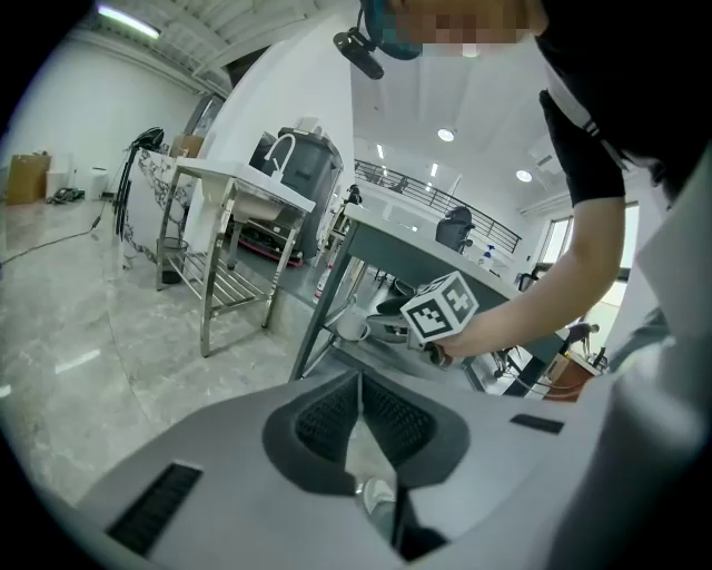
Q1. Is the spot at pixel (x=443, y=192) farther from the camera than the spot at pixel (x=248, y=269), or is it the other way around?
A1. The spot at pixel (x=443, y=192)

Q2. Is the spot at pixel (x=327, y=130) farther from the camera than the spot at pixel (x=219, y=231), or is it the other way around?
A2. The spot at pixel (x=327, y=130)

Q3. Is the spot at pixel (x=366, y=237) farther from the camera than the spot at pixel (x=275, y=296), or is it the other way around?
A3. The spot at pixel (x=275, y=296)

Q4. Need depth of the spot at pixel (x=352, y=317) from the camera. Measure in centimeters. Round it.
A4. 50 centimeters

Q5. Next, the distance between the spot at pixel (x=327, y=130) and the spot at pixel (x=352, y=317). Measure in centimeters. Round it.
A5. 330 centimeters

Q6. Kindly provide the distance between the spot at pixel (x=248, y=269) and the spot at pixel (x=219, y=231). Measure in centimeters. Round it.
A6. 55 centimeters

